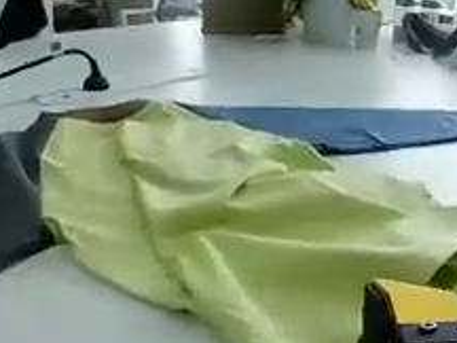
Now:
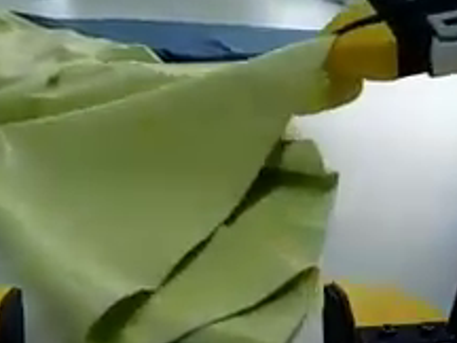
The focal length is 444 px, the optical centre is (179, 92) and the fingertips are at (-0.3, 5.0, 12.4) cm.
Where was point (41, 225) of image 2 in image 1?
[258, 323]
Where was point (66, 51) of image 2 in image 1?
[241, 151]
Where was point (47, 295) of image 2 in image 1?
out of view
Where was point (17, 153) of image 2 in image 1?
[225, 258]
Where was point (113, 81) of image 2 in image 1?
[295, 188]
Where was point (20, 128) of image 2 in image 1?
[220, 233]
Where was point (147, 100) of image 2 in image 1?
[327, 206]
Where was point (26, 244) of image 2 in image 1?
[248, 340]
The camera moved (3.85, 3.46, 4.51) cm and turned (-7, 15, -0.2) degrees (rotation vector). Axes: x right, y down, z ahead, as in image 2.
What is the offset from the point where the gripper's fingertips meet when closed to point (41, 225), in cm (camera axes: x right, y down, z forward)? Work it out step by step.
In image 1: (258, 323)
Lens distortion: too large to triangulate
Depth by eye ~ 15.8 cm
Right of the camera ~ -5.3 cm
Down from the camera ~ 5.1 cm
Offset = (right, down, depth) - fingertips = (-5.3, 5.1, 15.8) - (-0.3, 5.0, 12.4) = (-5.0, 0.1, 3.4) cm
Would the fingertips close on that exact spot? no
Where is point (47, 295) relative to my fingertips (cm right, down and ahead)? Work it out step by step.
In image 1: out of view, so can't triangulate
Depth by eye ~ 13.3 cm
Right of the camera ~ -4.4 cm
Down from the camera ~ 6.8 cm
Offset = (right, down, depth) - fingertips = (-4.4, 6.8, 13.3) - (-0.3, 5.0, 12.4) = (-4.1, 1.8, 0.9) cm
Would the fingertips close on that exact spot? maybe
